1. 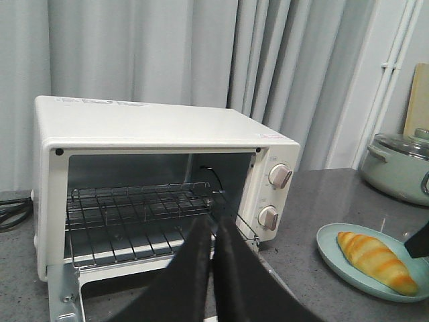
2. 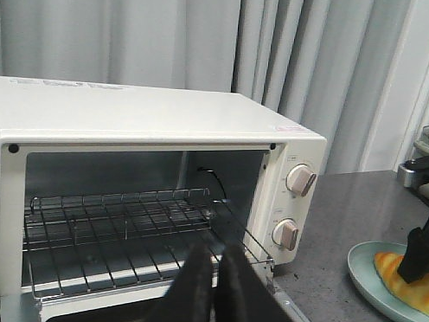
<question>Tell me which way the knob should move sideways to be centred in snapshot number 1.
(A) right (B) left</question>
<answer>B</answer>
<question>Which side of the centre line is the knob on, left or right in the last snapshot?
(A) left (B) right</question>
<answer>B</answer>
